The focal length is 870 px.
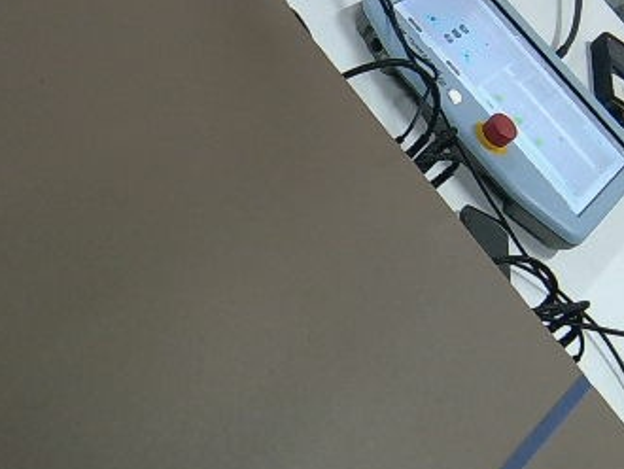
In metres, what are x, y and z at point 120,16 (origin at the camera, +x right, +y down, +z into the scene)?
(-0.114, -0.129, 0.524)

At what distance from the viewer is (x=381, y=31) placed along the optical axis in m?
0.821

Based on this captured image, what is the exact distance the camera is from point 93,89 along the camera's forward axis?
483mm

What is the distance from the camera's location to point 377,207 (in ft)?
1.846

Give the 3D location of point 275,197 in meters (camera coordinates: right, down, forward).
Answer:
(-0.022, -0.021, 0.517)

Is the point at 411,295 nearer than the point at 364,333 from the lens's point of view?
No

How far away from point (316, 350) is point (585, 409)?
0.205 meters

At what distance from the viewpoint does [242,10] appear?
0.591m

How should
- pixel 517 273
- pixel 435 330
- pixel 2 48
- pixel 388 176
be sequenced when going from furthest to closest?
pixel 517 273, pixel 388 176, pixel 435 330, pixel 2 48

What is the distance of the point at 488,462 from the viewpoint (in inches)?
19.70

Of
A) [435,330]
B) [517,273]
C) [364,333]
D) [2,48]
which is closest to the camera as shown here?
[2,48]

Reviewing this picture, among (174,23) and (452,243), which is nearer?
(174,23)

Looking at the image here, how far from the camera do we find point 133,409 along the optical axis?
1.289 feet

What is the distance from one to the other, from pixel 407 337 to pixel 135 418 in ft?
0.614

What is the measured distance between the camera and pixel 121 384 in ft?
1.301

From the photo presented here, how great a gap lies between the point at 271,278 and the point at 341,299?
1.85 inches

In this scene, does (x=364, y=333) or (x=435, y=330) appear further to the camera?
(x=435, y=330)

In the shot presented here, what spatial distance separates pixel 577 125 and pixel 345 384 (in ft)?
1.775

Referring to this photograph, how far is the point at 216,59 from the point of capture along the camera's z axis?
55.1 cm

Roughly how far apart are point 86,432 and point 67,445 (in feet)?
0.036

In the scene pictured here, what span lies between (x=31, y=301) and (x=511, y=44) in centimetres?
66.9

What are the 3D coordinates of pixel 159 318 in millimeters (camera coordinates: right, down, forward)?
(-75, 42, 428)

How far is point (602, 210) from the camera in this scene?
85.1cm
